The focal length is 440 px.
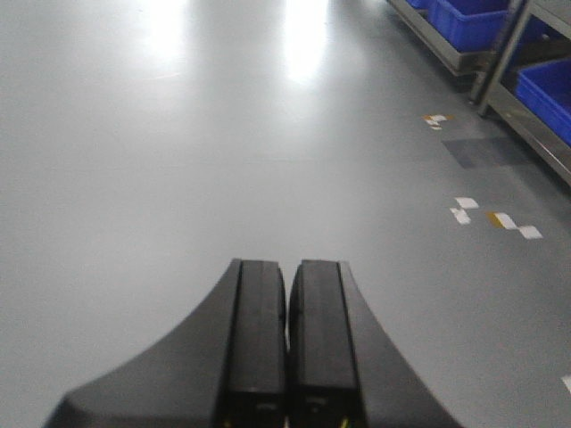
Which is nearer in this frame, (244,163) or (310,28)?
(244,163)

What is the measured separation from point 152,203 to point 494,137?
1.403 metres

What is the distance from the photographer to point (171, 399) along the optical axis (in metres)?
0.071

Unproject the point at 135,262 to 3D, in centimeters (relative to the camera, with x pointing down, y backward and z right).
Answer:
(19.7, -127.3, -40.4)

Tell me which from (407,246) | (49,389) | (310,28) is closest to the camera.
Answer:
(49,389)

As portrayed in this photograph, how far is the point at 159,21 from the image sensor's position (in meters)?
2.433

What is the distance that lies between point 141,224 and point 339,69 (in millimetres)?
1304

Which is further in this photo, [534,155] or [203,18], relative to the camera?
[203,18]

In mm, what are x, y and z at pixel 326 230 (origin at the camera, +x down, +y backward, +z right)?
(116, -1409, 163)

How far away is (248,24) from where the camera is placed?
8.179 ft

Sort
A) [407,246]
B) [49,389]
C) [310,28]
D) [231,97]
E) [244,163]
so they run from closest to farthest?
[49,389] < [407,246] < [244,163] < [231,97] < [310,28]

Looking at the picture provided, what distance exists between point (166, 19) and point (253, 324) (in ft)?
8.641

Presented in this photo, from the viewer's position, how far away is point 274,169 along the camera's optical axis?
160.7 centimetres

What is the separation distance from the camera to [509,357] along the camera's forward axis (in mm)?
1137

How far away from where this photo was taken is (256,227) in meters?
1.397

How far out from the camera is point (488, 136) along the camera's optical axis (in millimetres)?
1847

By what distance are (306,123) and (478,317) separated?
986mm

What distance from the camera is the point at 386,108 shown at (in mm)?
1958

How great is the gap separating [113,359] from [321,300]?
110.5 centimetres

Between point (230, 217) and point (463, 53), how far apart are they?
49.87 inches

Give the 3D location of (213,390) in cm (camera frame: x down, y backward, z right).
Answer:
(3.3, -7.4, -1.0)

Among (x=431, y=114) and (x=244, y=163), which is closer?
(x=244, y=163)

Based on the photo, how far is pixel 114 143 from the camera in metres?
1.655
